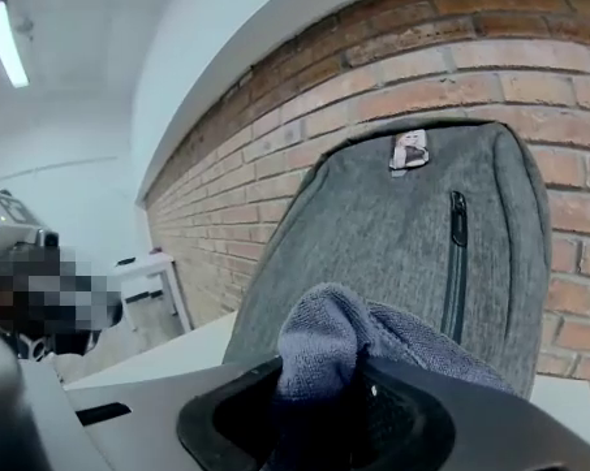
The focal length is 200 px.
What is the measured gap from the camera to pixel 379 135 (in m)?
0.25

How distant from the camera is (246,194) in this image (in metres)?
0.60

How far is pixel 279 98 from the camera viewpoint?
449 millimetres

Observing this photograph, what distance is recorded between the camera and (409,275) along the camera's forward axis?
108 mm

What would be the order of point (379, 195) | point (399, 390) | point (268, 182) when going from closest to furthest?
point (399, 390), point (379, 195), point (268, 182)

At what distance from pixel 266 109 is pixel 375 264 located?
52.1cm

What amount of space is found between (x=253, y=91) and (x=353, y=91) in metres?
0.33

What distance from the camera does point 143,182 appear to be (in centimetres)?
154.1

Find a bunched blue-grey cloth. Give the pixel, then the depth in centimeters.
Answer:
(331, 323), 8.1 centimeters

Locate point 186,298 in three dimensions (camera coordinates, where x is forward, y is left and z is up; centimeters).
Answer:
(148.3, 89.5, -49.6)

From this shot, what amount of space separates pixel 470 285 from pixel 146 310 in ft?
10.52

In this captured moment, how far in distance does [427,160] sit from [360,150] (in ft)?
0.35

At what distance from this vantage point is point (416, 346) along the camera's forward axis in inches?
2.91

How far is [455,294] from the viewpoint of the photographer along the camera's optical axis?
0.09 meters

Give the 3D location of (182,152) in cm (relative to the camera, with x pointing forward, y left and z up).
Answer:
(99.8, 61.3, 45.7)

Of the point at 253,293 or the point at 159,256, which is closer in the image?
the point at 253,293

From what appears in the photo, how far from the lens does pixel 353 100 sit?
323mm

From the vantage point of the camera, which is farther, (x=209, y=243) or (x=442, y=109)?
(x=209, y=243)
